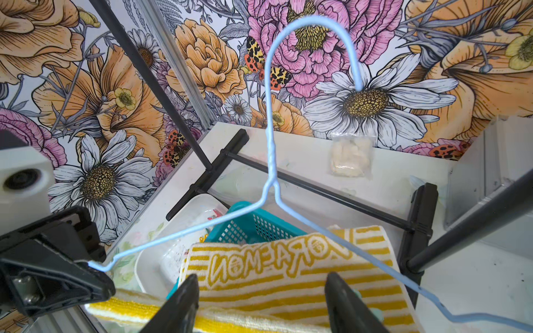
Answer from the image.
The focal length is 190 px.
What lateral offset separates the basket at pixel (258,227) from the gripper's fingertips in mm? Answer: I need to move sideways to line up with the basket, and the move is 11 millimeters left.
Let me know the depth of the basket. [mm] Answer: Seen from the camera, the basket lies at a depth of 448 millimeters.
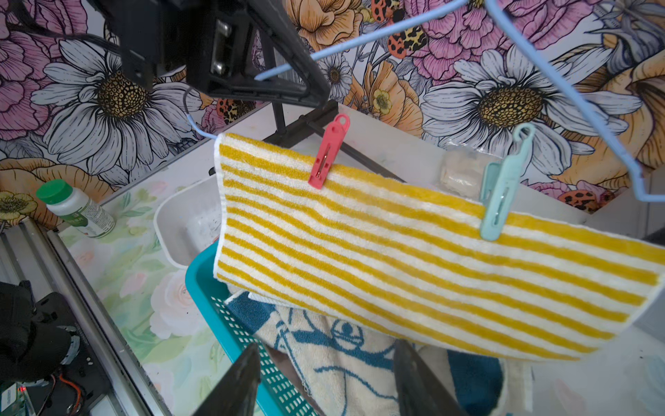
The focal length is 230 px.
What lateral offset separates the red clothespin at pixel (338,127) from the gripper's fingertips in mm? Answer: I need to move sideways to line up with the red clothespin at pixel (338,127), and the move is 6 millimeters right.
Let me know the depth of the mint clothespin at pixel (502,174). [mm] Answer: Seen from the camera, the mint clothespin at pixel (502,174) lies at a depth of 143 millimeters.
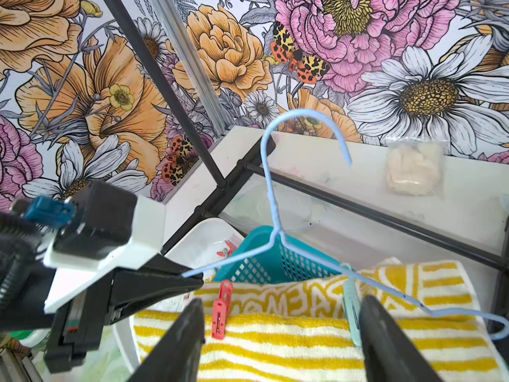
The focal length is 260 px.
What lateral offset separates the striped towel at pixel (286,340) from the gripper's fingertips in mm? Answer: I need to move sideways to line up with the striped towel, and the move is 4 millimeters right.
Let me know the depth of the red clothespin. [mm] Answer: Seen from the camera, the red clothespin lies at a depth of 270 millimeters.
